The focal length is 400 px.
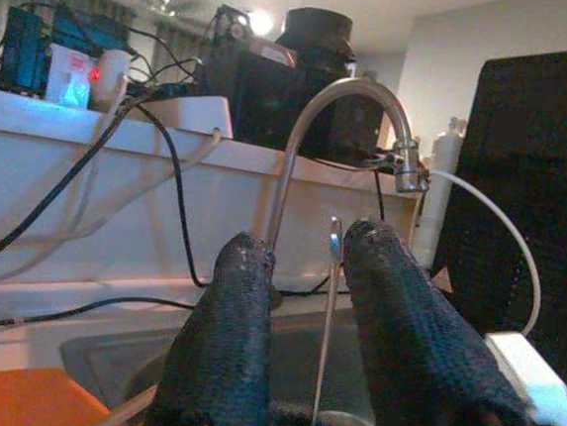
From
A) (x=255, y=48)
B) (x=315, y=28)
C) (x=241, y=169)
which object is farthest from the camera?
(x=315, y=28)

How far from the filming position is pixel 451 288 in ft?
2.14

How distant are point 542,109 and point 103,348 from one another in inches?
25.01

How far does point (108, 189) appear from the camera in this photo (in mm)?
448

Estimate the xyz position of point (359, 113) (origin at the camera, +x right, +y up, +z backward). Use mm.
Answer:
(134, 174, -713)

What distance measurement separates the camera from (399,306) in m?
0.07

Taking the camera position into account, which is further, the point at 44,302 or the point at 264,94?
the point at 264,94

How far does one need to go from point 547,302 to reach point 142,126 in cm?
57.7

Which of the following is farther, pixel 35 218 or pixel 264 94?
pixel 264 94

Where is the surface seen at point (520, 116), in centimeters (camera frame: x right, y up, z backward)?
(34.3, 13.9, -58.4)

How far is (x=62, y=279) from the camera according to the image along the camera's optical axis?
448 mm

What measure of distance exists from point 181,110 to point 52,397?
312 millimetres

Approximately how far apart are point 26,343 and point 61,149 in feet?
0.65

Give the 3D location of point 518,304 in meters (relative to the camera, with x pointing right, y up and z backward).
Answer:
(0.340, -0.133, -0.581)

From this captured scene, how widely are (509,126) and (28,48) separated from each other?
62.9 centimetres

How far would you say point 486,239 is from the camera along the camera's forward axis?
24.17 inches

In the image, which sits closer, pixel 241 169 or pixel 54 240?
pixel 54 240

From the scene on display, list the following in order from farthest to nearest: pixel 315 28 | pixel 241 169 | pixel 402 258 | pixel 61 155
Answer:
pixel 315 28
pixel 241 169
pixel 61 155
pixel 402 258

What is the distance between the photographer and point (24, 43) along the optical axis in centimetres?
41.6

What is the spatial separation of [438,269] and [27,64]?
638mm

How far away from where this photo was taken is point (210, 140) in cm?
47.5

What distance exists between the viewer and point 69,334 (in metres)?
0.41

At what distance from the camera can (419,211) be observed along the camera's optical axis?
72.7 centimetres
